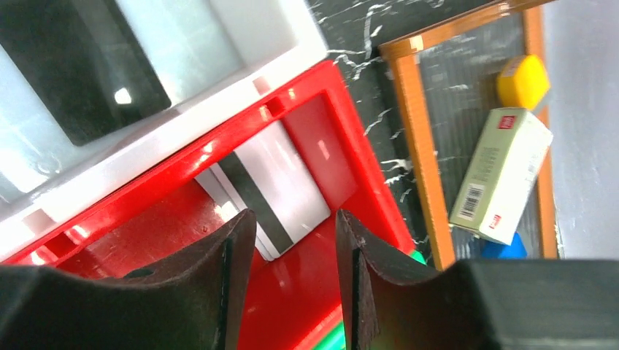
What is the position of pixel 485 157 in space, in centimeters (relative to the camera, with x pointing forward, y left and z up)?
(27.5, -15.4, 1.9)

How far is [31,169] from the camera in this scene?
155 millimetres

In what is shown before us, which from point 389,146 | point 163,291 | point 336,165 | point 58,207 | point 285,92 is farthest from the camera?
point 389,146

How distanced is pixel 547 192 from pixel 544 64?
144mm

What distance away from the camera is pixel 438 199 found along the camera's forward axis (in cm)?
27.0

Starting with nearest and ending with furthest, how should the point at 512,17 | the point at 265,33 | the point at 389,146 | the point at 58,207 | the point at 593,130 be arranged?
1. the point at 58,207
2. the point at 265,33
3. the point at 389,146
4. the point at 512,17
5. the point at 593,130

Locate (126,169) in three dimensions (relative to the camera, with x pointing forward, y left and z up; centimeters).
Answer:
(10.6, 6.2, 0.3)

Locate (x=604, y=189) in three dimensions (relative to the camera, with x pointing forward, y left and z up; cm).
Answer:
(37.3, -35.0, -1.4)

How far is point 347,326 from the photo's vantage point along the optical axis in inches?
4.40

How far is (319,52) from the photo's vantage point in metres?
0.14

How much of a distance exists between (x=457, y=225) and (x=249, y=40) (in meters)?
0.23

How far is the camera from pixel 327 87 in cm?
13.9

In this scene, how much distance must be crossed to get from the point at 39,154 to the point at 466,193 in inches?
11.86

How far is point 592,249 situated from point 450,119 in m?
0.31

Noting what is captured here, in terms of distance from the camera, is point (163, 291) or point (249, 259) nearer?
point (163, 291)

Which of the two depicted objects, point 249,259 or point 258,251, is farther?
point 258,251

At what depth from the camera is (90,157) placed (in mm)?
166

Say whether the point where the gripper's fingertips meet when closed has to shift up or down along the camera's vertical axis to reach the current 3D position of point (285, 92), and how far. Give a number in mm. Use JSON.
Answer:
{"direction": "up", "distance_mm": 52}

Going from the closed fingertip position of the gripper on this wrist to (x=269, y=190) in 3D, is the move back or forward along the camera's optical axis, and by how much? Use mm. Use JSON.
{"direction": "forward", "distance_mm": 64}

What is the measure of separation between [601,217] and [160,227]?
0.49 m

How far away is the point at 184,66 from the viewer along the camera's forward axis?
7.05 inches

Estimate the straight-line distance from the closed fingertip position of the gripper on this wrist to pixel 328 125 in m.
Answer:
0.05

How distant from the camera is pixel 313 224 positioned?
9.19 inches

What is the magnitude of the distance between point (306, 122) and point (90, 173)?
10.9 cm

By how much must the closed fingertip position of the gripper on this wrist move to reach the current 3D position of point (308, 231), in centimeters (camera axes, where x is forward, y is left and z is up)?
(8.3, -0.7, -2.1)

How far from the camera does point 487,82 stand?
291mm

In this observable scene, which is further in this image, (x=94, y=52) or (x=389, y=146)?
(x=389, y=146)
